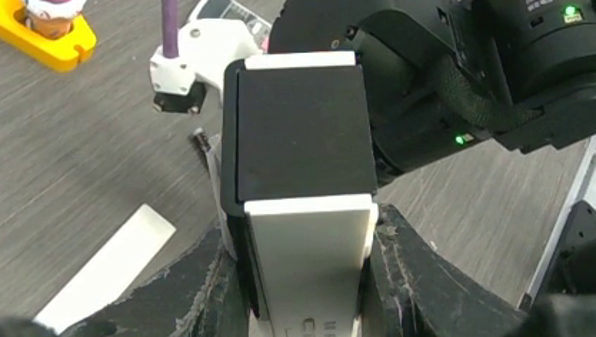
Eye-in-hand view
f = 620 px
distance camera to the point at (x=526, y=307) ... 0.555 m
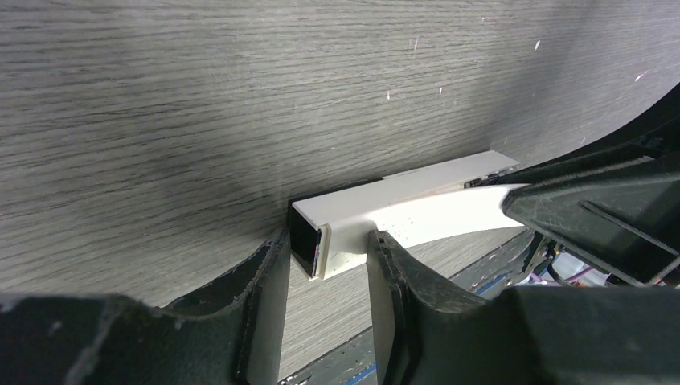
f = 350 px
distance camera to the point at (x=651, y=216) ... 0.169 m
